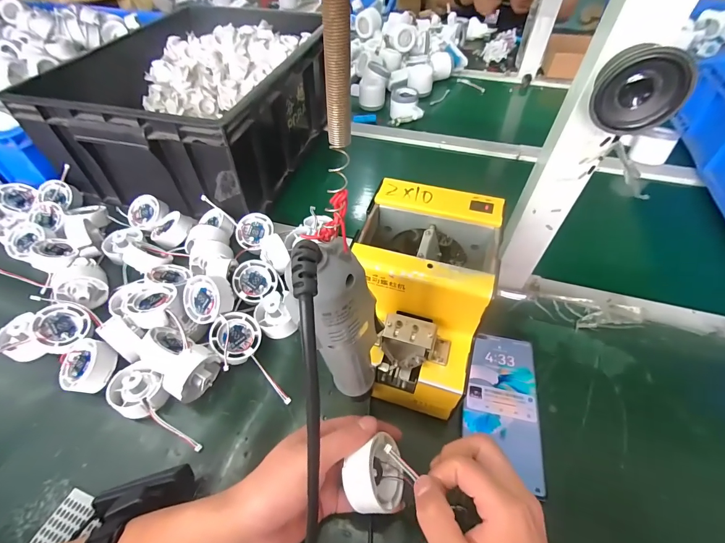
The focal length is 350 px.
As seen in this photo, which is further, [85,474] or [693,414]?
[693,414]

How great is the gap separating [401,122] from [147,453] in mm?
713

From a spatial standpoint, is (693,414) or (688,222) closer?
(693,414)

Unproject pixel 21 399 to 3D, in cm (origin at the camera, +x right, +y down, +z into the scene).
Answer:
(-37.3, 14.1, 36.6)

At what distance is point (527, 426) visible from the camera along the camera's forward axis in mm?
341

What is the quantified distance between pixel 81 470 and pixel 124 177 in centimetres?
42.4

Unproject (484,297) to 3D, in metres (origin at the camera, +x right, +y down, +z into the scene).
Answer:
(0.096, 0.021, 0.281)

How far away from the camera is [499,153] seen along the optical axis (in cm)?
68.6

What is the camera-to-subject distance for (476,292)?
0.282 metres

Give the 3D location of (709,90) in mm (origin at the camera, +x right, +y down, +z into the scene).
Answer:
(636, -331, 673)

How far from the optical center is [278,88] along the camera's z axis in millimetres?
530

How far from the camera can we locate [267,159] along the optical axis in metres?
0.541

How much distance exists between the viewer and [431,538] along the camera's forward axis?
0.700 ft

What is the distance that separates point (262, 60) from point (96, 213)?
39.9 cm

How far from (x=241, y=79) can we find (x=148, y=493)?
2.227 ft

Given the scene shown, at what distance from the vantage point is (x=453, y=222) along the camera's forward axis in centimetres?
34.2

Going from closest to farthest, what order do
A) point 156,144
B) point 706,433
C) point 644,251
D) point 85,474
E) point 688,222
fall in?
point 85,474 < point 706,433 < point 156,144 < point 688,222 < point 644,251

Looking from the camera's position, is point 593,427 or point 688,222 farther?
point 688,222

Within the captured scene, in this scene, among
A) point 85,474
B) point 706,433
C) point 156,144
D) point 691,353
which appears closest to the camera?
point 85,474

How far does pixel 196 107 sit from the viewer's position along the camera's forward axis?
65.0 cm

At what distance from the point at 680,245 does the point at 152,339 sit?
2.814ft

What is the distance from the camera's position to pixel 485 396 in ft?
1.189

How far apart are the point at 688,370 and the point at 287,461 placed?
0.433 meters
